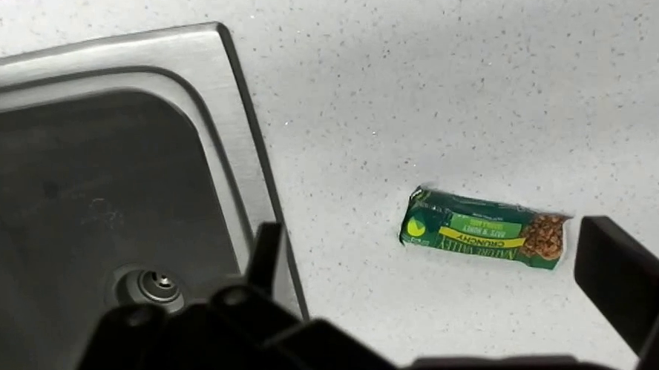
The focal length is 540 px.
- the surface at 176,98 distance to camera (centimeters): 40.7
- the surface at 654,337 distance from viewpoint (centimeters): 9.0
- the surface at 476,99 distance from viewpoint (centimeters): 38.9
